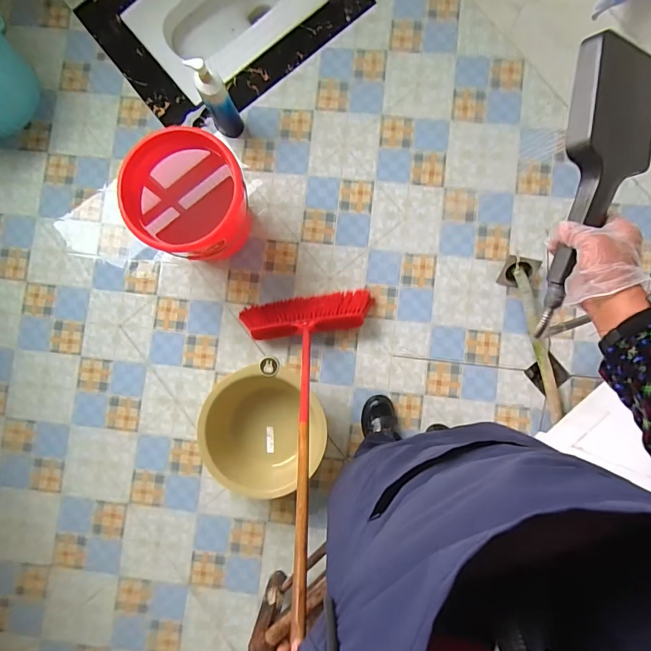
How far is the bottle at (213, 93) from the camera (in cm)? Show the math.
Opposite edges: (195, 58), (236, 138)
Physical size ≈ 25.0 cm
Apparent size = √((236 - 195)² + (138 - 58)²) = 90 px
Focal length ≈ 400 px
Distance from the camera = focal length × physical size / apparent size = 400 × 25.0 / 90 = 111.1 cm
